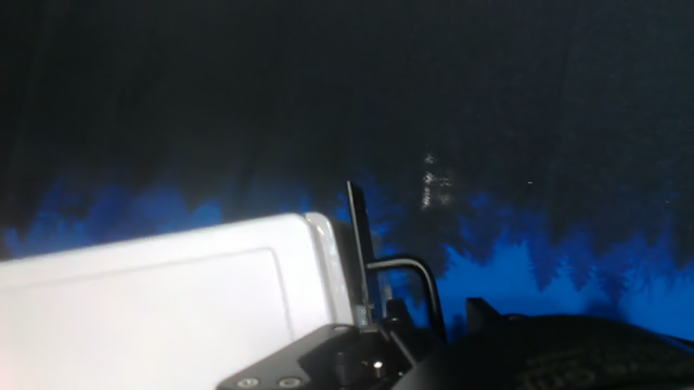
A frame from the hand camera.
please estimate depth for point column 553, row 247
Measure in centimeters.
35.3
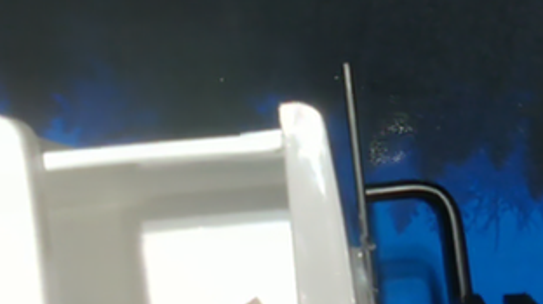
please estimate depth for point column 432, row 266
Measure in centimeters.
37.5
